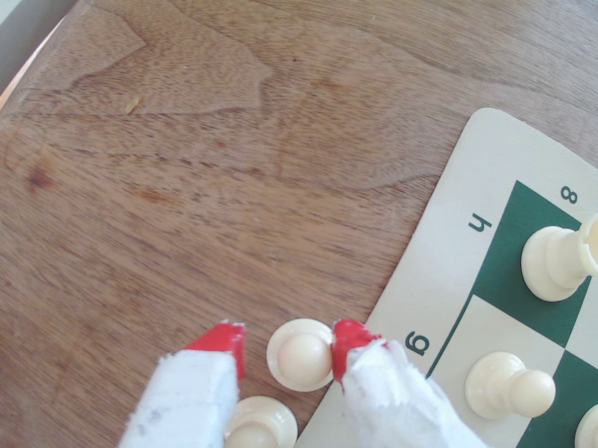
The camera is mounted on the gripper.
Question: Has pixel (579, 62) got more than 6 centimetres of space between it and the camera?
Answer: yes

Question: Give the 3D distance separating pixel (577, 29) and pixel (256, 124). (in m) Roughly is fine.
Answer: 0.13 metres

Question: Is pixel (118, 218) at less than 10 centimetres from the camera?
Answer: no

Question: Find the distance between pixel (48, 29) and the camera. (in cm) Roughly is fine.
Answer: 19 centimetres

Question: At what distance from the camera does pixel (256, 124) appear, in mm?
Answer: 145 millimetres

